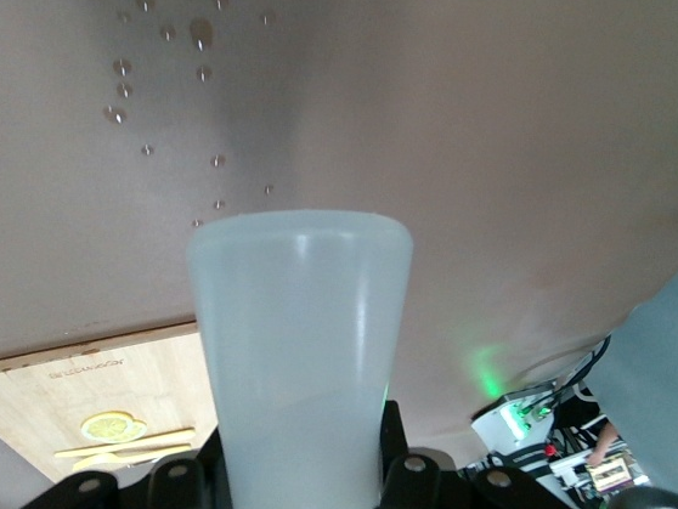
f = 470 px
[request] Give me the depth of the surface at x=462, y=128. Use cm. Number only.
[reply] 41.4
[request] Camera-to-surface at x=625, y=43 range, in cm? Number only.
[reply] 39.7
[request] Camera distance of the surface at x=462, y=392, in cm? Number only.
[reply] 102.6
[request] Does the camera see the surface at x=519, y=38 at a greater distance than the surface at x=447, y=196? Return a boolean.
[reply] False
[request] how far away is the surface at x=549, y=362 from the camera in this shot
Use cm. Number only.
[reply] 106.3
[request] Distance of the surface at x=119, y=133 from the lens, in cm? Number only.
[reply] 31.9
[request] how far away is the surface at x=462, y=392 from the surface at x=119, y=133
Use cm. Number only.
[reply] 90.8
